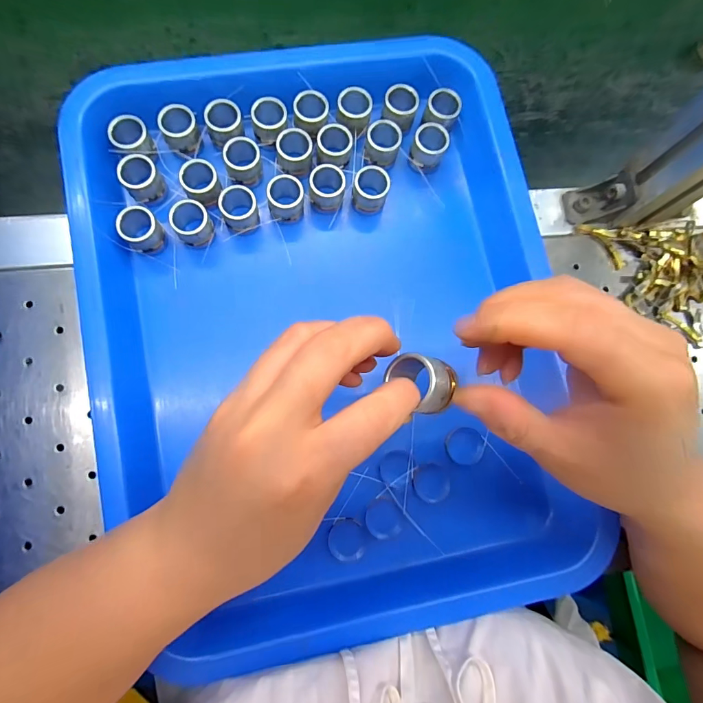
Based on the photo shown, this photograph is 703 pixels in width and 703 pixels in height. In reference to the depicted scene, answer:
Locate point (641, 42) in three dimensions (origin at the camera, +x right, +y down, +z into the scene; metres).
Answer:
(0.254, -0.270, 0.369)

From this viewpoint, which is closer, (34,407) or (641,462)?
(641,462)

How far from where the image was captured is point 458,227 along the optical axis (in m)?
0.304

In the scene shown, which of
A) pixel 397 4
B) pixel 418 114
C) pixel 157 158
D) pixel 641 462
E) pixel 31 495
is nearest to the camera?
pixel 641 462

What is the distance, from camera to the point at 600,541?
0.778 ft

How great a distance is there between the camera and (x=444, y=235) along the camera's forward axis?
0.305 meters

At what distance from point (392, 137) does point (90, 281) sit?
0.741 ft

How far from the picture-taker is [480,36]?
1.142ft

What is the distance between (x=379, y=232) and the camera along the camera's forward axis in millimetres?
306

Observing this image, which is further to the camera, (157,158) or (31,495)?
(157,158)

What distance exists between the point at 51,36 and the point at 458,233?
353 millimetres

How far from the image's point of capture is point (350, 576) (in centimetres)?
24.9

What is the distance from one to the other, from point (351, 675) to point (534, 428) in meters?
0.151

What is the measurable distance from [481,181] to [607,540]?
25.3 centimetres

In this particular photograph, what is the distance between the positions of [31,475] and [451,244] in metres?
0.331

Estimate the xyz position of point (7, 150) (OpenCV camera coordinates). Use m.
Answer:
(-0.254, -0.147, 0.287)

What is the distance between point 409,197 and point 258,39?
18.1 cm

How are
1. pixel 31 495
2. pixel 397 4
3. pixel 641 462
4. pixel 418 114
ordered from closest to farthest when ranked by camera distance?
pixel 641 462 < pixel 31 495 < pixel 418 114 < pixel 397 4

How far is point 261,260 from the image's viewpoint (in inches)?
11.43

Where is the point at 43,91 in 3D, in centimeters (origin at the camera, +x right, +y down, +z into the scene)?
(-23.8, -20.0, 30.3)

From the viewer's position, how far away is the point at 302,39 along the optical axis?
0.333 metres

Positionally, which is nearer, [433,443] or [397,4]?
[433,443]

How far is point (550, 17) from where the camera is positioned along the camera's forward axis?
14.39 inches
